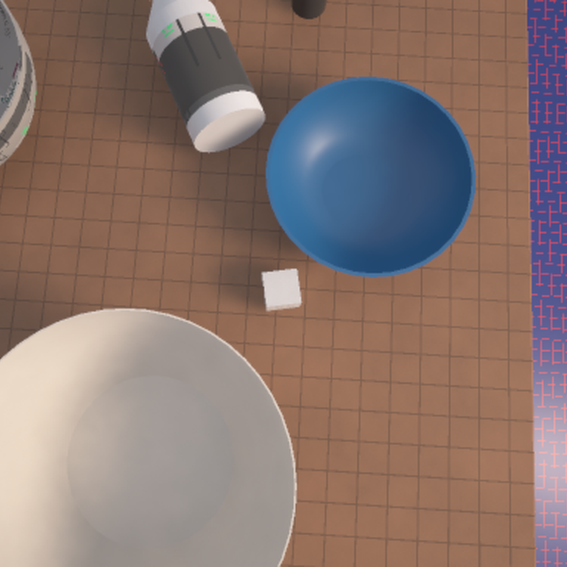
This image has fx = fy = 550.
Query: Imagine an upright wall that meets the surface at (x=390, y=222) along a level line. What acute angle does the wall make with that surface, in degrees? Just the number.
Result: 85
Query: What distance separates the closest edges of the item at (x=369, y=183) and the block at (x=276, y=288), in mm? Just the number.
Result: 15
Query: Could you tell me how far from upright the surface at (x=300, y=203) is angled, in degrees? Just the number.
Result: 52
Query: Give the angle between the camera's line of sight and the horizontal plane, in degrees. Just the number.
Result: 81
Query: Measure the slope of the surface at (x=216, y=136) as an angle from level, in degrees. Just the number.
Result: 90
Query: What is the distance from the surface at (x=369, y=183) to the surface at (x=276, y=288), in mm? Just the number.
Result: 122
